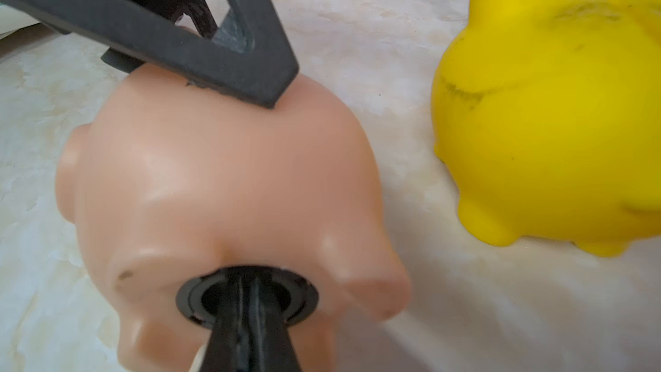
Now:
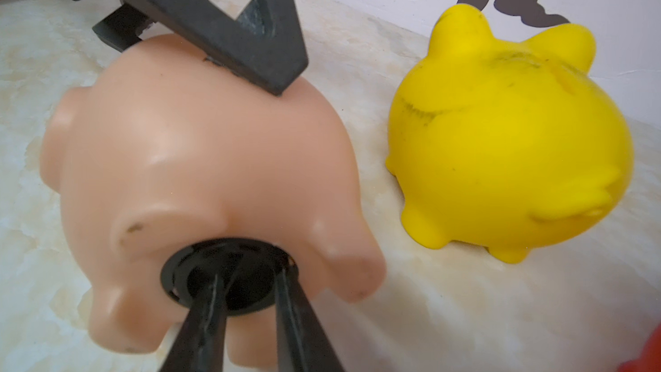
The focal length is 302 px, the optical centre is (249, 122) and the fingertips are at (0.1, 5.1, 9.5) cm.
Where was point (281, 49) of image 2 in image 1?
[265, 61]
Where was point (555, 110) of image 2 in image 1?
[647, 72]
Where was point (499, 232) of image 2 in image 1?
[583, 226]
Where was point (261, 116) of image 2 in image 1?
[253, 134]
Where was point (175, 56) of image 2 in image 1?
[159, 85]
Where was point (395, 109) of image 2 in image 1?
[436, 90]
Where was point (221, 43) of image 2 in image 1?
[196, 67]
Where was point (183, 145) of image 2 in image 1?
[170, 182]
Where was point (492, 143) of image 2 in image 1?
[560, 122]
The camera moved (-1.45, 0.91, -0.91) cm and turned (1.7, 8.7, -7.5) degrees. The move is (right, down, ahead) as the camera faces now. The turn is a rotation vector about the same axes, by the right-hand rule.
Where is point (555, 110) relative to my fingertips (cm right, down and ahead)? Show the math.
In image 1: (647, 72)
Lens distortion: small
With the camera's turn undone = (647, 72) rotated by (-1.7, -8.7, 7.5) degrees = (543, 130)
Parallax in y = 130 - 110 = 20 px
Pixels from centre = 130 - 122 = 8 px
Depth = (focal length * move down - pixels from centre * move ahead) / parallax = (302 * 0.91 - 8 * (-0.91)) / 20 = (274.82 - (-7.28)) / 20 = 282.1 / 20 = 14.1 cm
Right of the camera = (x - centre x) * depth / focal length = (555 - 249) * 14.1 / 302 = 14.3 cm
Down from the camera = (y - centre y) * depth / focal length = (110 - 122) * 14.1 / 302 = -0.6 cm
From the fingertips = (right, down, depth) - fingertips = (14.3, -0.6, 14.1) - (0.1, 5.1, 9.5) = (14.2, -5.7, 4.6) cm
Between the fingers? no
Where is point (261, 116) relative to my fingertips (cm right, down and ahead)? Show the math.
In image 1: (253, 134)
Lens distortion: small
With the camera's turn undone = (253, 134) rotated by (-1.7, -8.7, 7.5) degrees = (205, 141)
Parallax in x = 205 - 261 = -56 px
Pixels from centre = 205 - 249 = -44 px
Depth = (focal length * move right - pixels from centre * move ahead) / parallax = (302 * (-1.45) - (-44) * (-0.91)) / (-56) = (-437.9 - 40.04) / (-56) = -477.94 / (-56) = 8.5 cm
Right of the camera = (x - centre x) * depth / focal length = (261 - 249) * 8.5 / 302 = 0.3 cm
Down from the camera = (y - centre y) * depth / focal length = (116 - 122) * 8.5 / 302 = -0.2 cm
From the fingertips = (right, down, depth) - fingertips = (0.3, -0.2, 8.5) - (0.1, 5.1, 9.5) = (0.2, -5.3, -1.0) cm
Between the fingers? no
